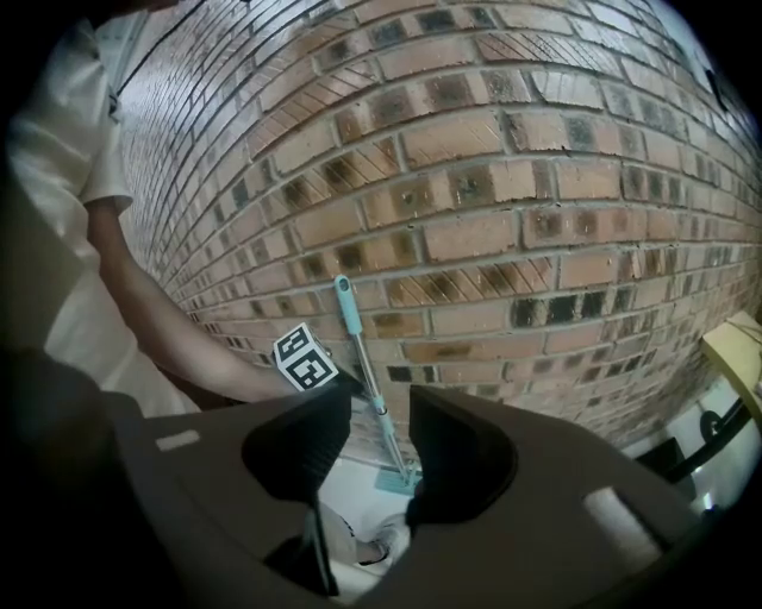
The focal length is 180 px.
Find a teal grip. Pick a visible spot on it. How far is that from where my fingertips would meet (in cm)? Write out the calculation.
Where the fingertips would meet: pixel (370, 382), depth ≈ 10.7 cm
Teal grip: pixel (345, 295), depth ≈ 26.9 cm
Ahead = object depth - fingertip depth = 26.9 - 10.7 = 16.2 cm
Right of the fingertips ≈ -4.8 cm
Down from the fingertips ≈ -5.8 cm
Total distance = sqrt(ahead^2 + right^2 + down^2) = sqrt(16.2^2 + (-4.8)^2 + (-5.8)^2) = 17.9 cm
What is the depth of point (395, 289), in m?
0.266
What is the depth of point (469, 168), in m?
0.166
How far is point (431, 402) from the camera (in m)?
0.076
